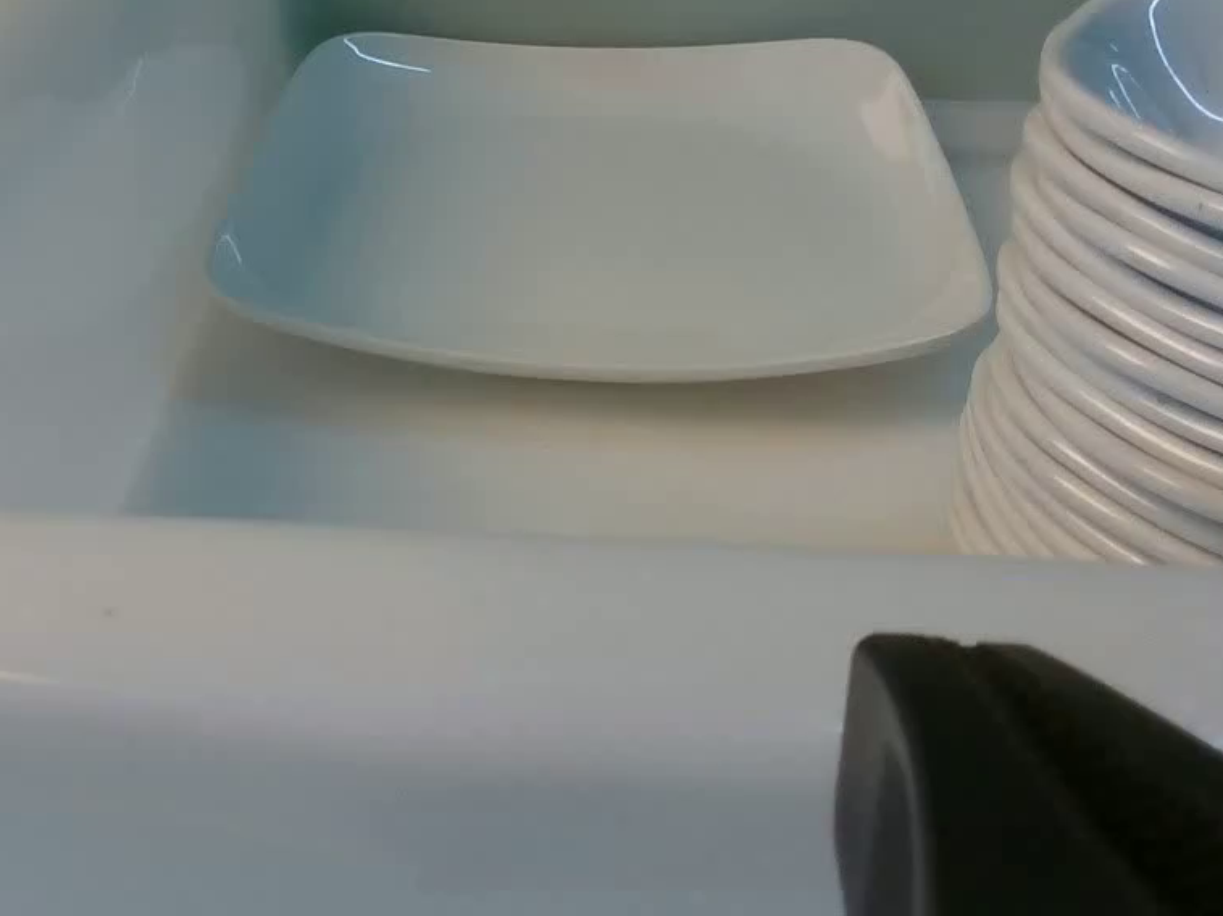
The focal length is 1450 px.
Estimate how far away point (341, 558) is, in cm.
16.4
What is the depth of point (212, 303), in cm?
47.5
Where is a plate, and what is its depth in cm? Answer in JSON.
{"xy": [526, 212], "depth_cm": 51.2}
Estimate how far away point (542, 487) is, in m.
0.40
